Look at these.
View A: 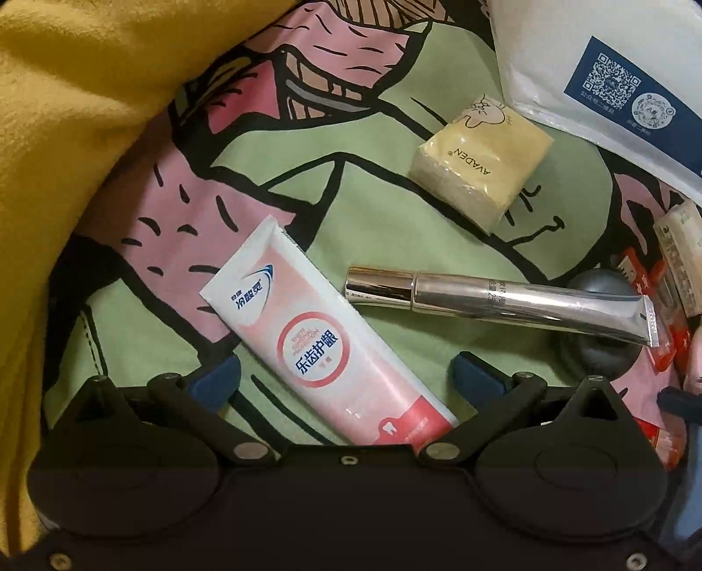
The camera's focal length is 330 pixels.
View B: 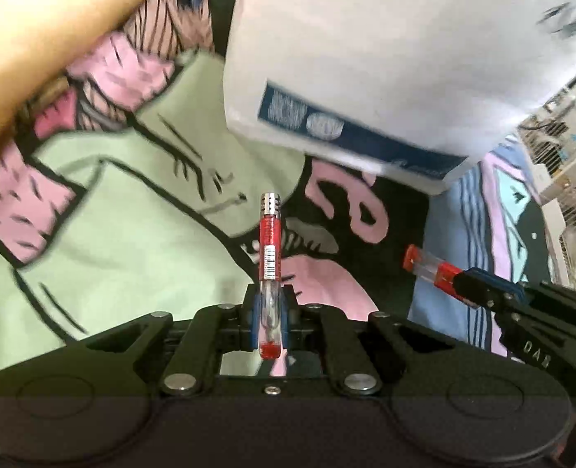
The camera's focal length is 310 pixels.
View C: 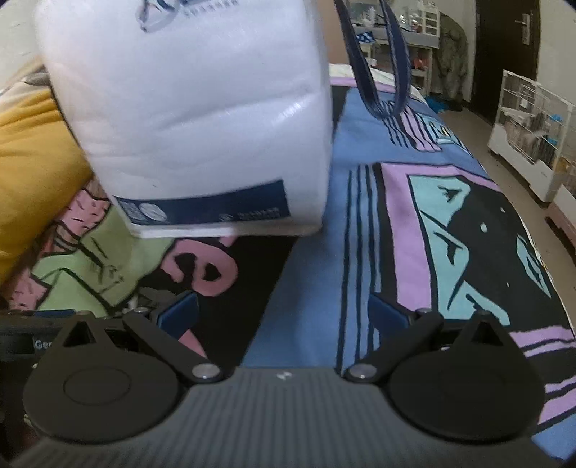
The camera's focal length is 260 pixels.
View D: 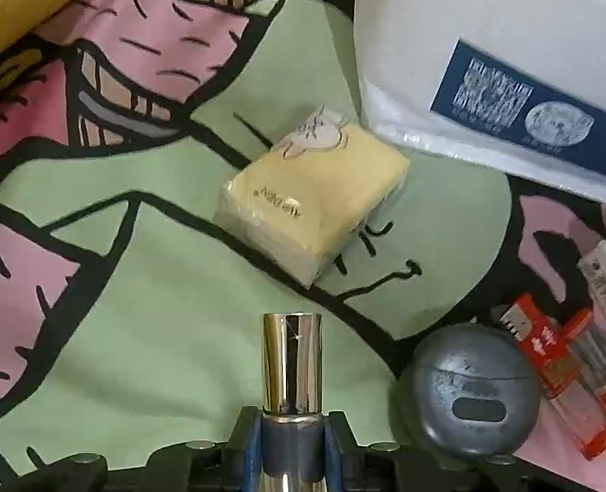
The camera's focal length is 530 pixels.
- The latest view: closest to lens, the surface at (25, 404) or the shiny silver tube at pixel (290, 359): shiny silver tube at pixel (290, 359)
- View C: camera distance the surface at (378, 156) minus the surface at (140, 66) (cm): 21.2
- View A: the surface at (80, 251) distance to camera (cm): 15.3
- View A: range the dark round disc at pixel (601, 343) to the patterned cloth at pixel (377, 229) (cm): 12.7
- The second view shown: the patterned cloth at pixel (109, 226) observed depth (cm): 21.3
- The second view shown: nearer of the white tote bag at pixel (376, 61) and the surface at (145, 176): white tote bag at pixel (376, 61)
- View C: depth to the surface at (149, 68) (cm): 15.2
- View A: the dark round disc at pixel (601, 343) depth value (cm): 12.2
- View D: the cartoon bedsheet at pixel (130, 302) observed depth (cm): 20.9
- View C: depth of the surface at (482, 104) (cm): 186.6
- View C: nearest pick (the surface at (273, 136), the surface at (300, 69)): surface at (300, 69)
